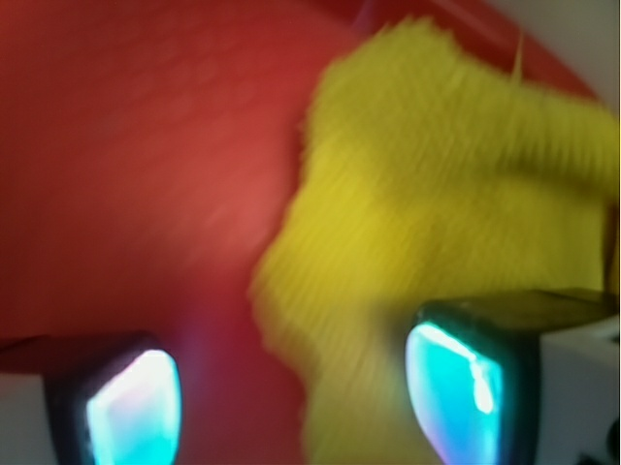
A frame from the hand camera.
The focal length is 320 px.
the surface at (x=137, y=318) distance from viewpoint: 3 inches.
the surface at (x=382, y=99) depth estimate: 4 inches.
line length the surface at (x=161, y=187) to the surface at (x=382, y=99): 3 inches.
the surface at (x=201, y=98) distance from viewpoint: 4 inches.
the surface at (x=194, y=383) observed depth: 4 inches.
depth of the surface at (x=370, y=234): 4 inches.
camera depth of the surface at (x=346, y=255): 4 inches.
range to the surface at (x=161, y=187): 4 inches.
